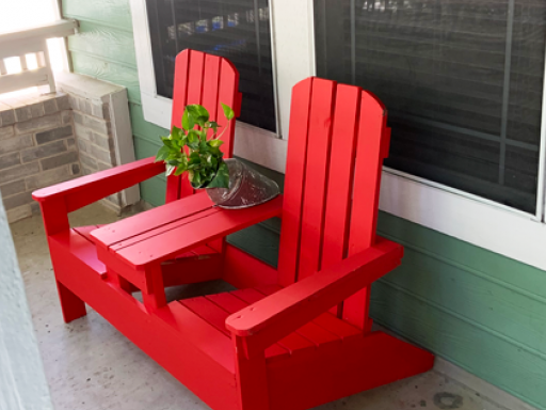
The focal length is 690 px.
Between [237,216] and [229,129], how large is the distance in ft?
1.39

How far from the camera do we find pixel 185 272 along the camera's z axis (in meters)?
2.99

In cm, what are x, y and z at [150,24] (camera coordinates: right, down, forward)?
(-62, -91, 342)

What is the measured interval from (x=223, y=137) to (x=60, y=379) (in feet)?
3.90

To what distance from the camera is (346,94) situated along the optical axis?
2.28 meters

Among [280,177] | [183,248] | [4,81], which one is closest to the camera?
[183,248]

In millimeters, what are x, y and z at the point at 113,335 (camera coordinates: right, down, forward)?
(-710, 581, 3032)

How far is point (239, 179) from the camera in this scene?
8.55ft

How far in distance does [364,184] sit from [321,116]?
301 millimetres

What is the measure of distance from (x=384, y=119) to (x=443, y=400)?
1041 millimetres

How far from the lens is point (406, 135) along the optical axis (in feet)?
7.63

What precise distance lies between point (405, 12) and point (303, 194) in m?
0.73

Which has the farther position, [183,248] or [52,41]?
[52,41]

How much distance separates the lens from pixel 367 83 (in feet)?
7.90

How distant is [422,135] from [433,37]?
1.06ft

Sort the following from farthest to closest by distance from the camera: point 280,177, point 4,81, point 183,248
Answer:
point 4,81, point 280,177, point 183,248

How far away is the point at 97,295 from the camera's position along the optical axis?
2.79 m

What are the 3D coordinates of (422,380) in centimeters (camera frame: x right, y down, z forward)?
(55, 65, 257)

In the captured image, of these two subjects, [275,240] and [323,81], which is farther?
[275,240]

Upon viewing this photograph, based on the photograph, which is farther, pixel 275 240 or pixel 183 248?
pixel 275 240

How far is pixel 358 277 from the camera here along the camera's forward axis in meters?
2.14

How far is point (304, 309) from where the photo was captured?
1.99m

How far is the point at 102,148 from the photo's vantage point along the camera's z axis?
3.96 meters
